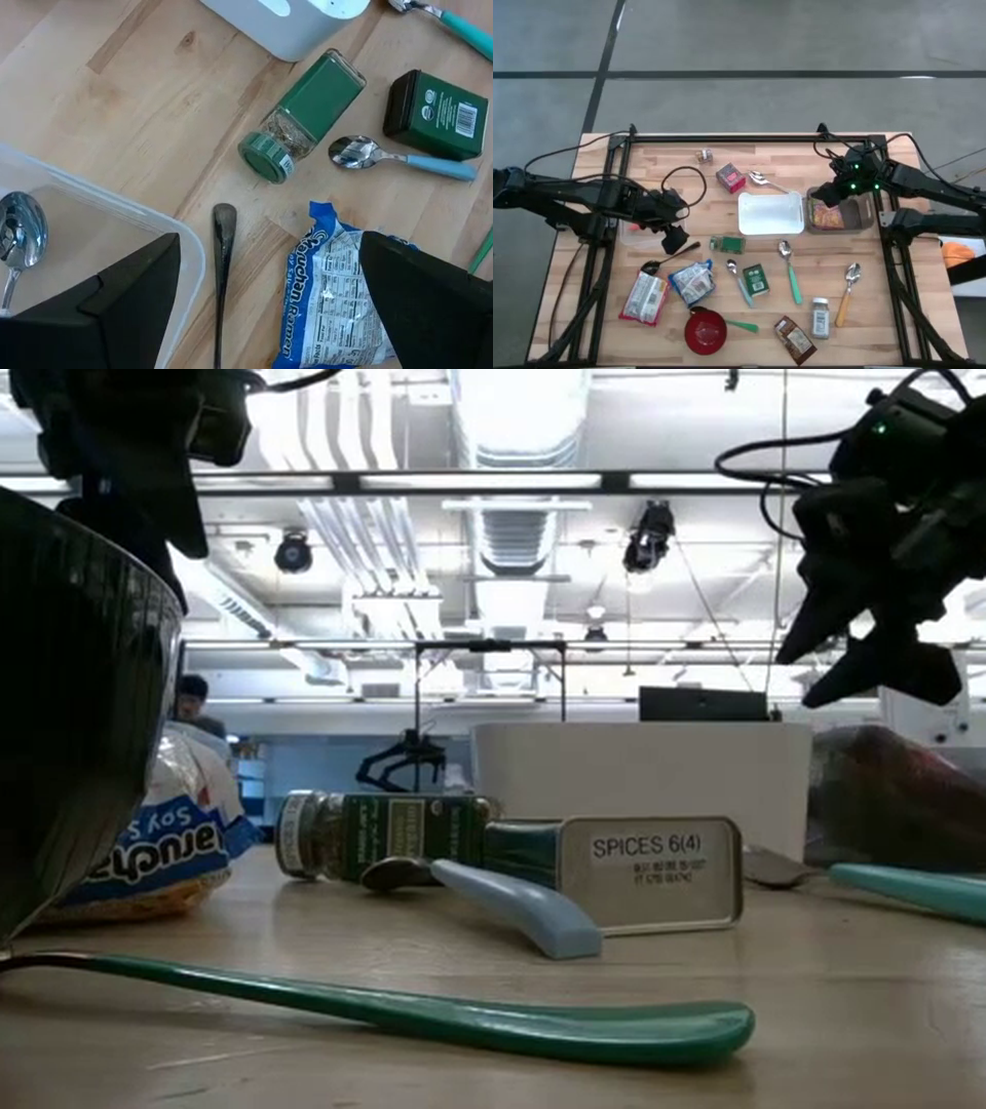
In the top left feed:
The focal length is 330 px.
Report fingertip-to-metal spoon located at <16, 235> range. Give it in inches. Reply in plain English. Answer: Straight-line range from the fingertips to the metal spoon located at <16, 235>: 6.9 in.
